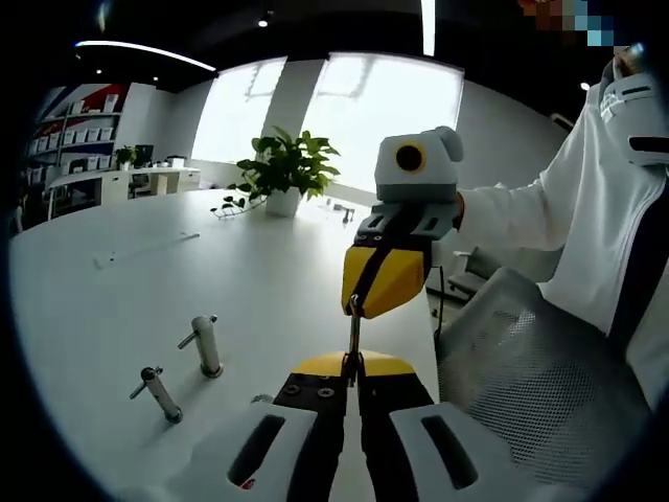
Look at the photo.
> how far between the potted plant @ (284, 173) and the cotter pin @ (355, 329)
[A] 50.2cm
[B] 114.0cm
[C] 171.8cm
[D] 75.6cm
[D] 75.6cm
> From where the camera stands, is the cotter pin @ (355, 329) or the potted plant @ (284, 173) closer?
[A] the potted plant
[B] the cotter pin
[B] the cotter pin
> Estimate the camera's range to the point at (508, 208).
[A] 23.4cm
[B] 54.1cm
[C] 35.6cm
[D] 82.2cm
[A] 23.4cm
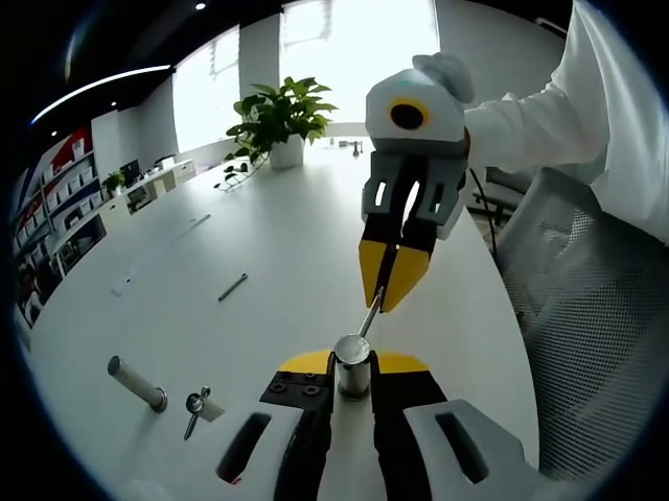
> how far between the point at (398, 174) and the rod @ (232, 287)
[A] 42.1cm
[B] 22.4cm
[B] 22.4cm
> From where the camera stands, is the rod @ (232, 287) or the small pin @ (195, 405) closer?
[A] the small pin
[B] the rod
[A] the small pin
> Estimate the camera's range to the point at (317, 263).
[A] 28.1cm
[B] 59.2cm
[A] 28.1cm
